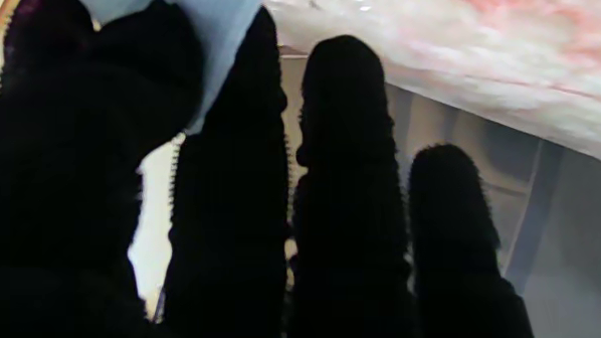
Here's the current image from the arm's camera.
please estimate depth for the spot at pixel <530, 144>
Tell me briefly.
Roughly 58.7 centimeters from the viewpoint.

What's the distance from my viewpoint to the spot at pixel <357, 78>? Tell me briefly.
It's roughly 13.0 centimeters from the lens.

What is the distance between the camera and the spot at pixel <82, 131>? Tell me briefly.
It's roughly 7.0 centimeters from the lens.

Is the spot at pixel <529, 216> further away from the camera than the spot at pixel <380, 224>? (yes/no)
yes

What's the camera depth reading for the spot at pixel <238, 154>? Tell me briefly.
11.7 centimeters from the camera.

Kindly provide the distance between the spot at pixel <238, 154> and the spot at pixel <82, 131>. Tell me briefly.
Best guess: 4.9 centimeters.

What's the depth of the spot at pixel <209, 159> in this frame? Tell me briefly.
That's 11.5 centimeters.

